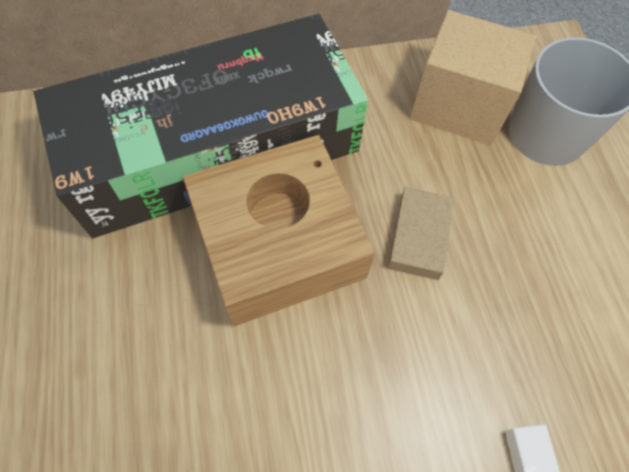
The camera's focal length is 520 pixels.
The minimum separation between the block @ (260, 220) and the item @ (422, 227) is 0.019 metres.
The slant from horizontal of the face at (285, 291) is 90 degrees.
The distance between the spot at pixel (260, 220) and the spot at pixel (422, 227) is 0.135 metres.
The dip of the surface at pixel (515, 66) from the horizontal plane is 0 degrees.
